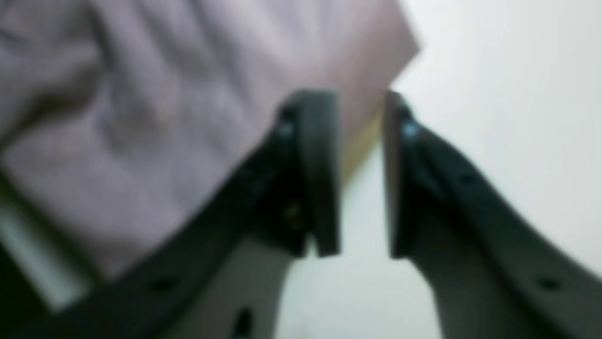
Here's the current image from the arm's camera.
Prompt: I need to know: is the point at [488, 11] nearer the camera than the t-shirt at [151, 69] is?
Response: no

Prompt: Give me the depth of the point at [117, 143]. In centimetres, please.
Response: 22.0

Prompt: What is the distance between the t-shirt at [151, 69] and the point at [318, 330], measured point to point, in centimetres?
Response: 16.7

